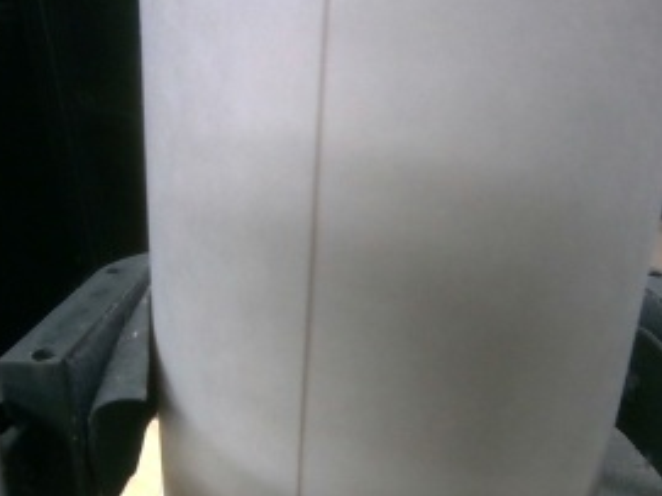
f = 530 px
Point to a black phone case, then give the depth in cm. Not in view.
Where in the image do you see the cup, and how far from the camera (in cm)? (418, 245), 5.0 centimeters
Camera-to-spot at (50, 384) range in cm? 6.3
